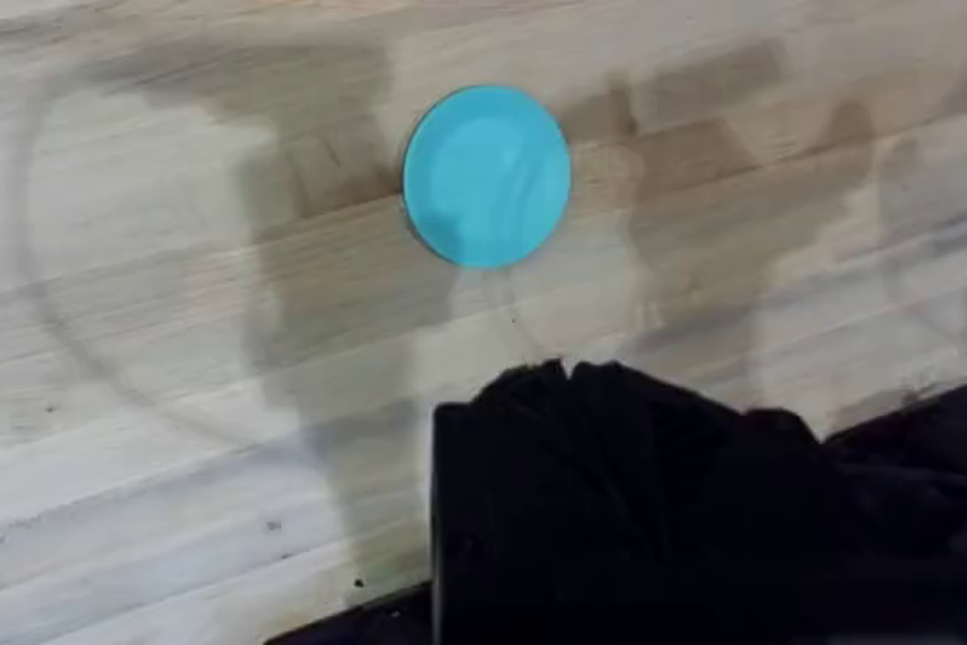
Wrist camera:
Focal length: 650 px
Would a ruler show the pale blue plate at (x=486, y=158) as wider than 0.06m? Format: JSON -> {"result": true}
